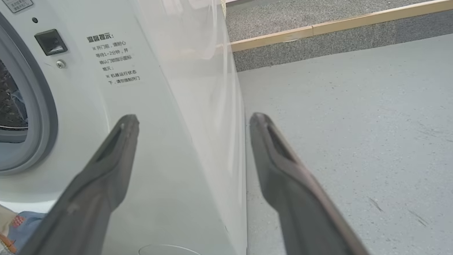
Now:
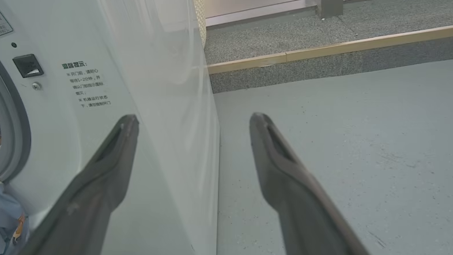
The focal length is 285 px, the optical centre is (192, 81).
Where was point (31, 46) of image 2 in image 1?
[53, 19]
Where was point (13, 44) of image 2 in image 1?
[34, 19]
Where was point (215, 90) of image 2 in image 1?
[238, 69]
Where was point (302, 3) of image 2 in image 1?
out of view
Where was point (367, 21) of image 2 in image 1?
out of view
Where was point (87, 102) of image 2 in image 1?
[115, 78]
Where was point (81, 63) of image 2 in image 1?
[107, 35]
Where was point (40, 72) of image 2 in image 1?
[63, 49]
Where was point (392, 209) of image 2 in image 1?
[434, 185]
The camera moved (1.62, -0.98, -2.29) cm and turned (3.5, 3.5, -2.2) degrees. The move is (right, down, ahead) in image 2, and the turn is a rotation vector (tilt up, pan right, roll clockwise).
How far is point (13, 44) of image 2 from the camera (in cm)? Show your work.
Match in image 1: (34, 19)
Lens distortion: small
Corrected for the turn = (34, 19) rotated by (-3.5, -3.5, 2.2) degrees = (15, 29)
Disparity in y = 29 - 44 = -15 px
Pixels from centre = 29 - 81 = -52 px
Depth = (focal length × move down - pixels from centre × move ahead) / disparity = (285 × (-0.98) - (-52) × (-2.29)) / (-15) = (-279.3 - 119.08) / (-15) = -398.38 / (-15) = 26.6 cm
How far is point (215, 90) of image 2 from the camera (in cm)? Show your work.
Match in image 1: (238, 69)
Lens distortion: small
Corrected for the turn = (238, 69) rotated by (-3.5, -3.5, 2.2) degrees = (220, 88)
Disparity in x = 220 - 215 = 5 px, too small to triangulate
Depth ≈ 103.3 cm
